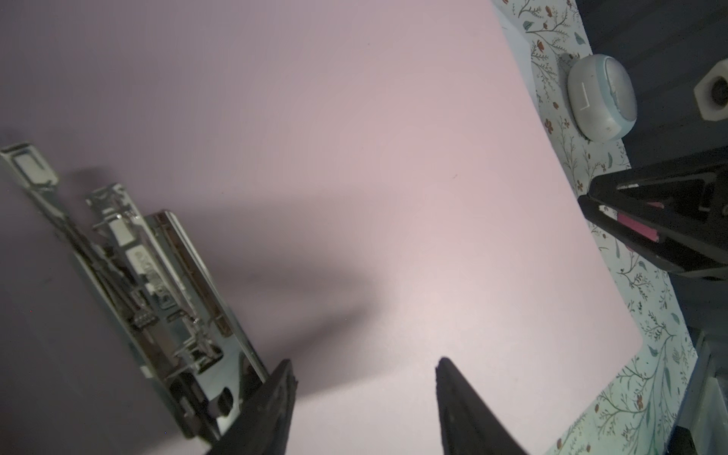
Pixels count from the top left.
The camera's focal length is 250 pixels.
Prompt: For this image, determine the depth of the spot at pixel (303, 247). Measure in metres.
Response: 0.115 m

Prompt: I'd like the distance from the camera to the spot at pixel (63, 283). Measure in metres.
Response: 0.091 m

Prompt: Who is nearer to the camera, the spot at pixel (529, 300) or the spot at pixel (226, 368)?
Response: the spot at pixel (226, 368)

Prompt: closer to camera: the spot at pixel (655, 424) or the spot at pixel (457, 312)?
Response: the spot at pixel (457, 312)

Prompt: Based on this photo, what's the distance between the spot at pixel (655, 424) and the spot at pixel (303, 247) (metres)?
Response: 0.470 m

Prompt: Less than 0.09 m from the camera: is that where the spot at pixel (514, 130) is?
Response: no

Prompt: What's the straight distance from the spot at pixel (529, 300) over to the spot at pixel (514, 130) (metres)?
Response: 0.097 m

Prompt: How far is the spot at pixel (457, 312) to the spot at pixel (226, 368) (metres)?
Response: 0.113 m

